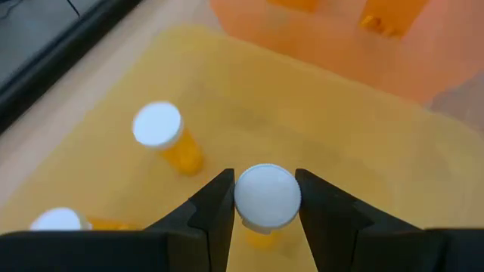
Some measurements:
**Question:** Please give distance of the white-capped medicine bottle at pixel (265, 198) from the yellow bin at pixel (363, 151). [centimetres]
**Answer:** 12 centimetres.

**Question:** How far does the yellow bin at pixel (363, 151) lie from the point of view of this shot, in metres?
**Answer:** 0.18 metres.

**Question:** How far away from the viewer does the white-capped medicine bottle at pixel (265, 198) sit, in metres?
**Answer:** 0.09 metres.

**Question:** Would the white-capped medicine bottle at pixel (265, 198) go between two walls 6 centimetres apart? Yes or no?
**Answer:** Yes.

